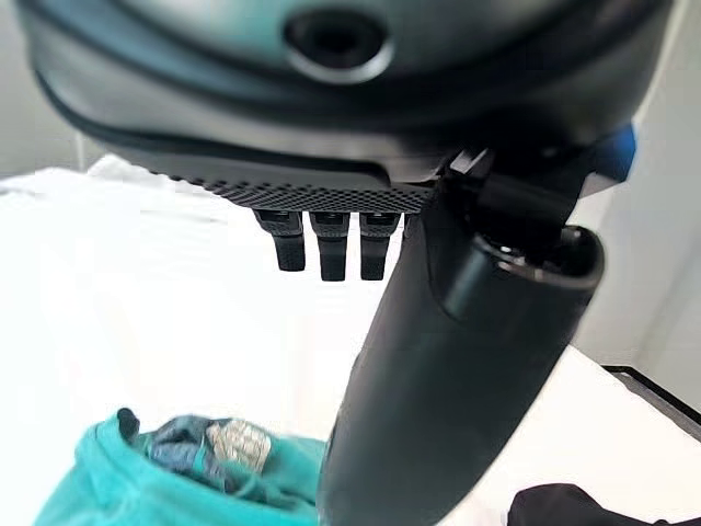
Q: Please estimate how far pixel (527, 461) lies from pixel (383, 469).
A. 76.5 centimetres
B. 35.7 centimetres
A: B
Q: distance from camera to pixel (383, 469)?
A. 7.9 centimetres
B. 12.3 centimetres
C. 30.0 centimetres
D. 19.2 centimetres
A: A
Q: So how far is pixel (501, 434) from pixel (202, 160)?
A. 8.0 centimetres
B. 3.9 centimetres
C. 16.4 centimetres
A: A
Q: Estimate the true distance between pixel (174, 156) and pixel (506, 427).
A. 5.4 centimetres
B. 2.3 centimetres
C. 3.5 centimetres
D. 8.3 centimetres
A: D
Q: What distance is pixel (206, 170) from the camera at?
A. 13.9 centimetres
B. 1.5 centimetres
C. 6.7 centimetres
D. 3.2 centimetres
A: C
